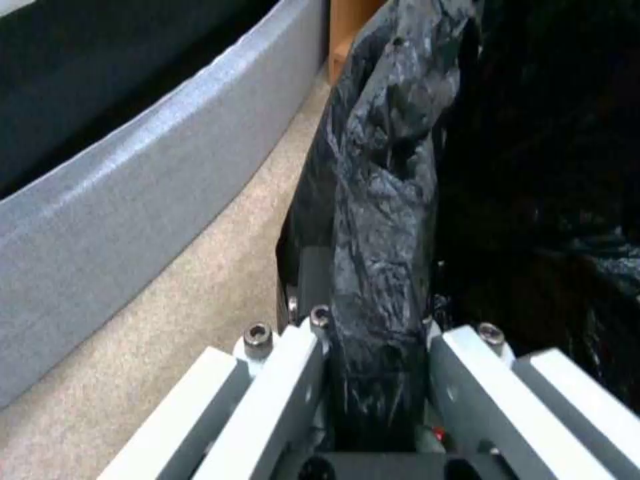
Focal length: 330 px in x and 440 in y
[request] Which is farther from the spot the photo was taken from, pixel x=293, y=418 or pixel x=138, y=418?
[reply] pixel x=138, y=418
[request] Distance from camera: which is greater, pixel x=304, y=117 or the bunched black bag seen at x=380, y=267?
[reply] pixel x=304, y=117
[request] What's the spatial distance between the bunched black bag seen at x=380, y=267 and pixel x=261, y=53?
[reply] 55.9 cm
